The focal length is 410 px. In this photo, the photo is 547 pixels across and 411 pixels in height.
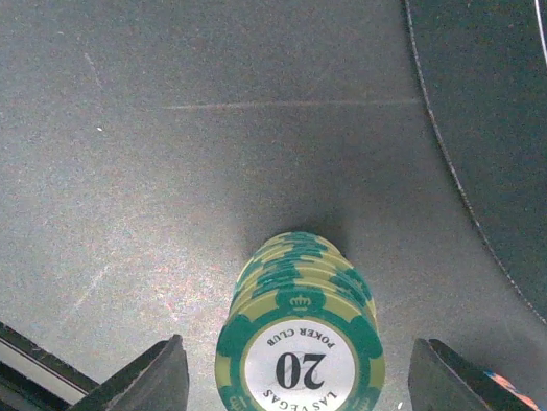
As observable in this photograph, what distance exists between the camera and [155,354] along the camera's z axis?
0.082 meters

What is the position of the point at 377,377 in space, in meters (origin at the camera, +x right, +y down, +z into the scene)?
(0.024, 0.040, 0.093)

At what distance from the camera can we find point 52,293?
0.164 metres

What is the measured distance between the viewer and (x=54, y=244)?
0.161 metres

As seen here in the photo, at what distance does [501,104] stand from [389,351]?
0.346 ft

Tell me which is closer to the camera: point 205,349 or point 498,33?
point 498,33

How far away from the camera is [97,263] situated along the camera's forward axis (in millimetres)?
162

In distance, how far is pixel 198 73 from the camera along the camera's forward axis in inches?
5.97

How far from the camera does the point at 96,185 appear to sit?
0.518 ft

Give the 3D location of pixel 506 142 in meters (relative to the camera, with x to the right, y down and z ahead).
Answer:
(0.088, -0.024, 0.150)

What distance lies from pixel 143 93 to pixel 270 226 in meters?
0.068

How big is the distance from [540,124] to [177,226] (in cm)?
14.2

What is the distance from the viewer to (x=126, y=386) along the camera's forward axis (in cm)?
6.8

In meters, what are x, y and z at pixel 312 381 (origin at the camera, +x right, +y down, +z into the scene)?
(0.009, 0.041, 0.093)

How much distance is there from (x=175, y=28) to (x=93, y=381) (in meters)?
0.145

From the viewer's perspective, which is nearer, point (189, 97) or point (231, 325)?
point (231, 325)

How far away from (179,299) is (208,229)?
0.031 meters

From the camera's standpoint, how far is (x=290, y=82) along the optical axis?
151 mm

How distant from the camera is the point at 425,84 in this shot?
0.148m

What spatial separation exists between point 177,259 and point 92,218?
0.120 feet

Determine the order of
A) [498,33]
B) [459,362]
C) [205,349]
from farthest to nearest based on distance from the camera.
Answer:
[205,349] > [498,33] > [459,362]

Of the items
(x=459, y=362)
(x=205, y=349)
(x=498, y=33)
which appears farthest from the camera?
(x=205, y=349)
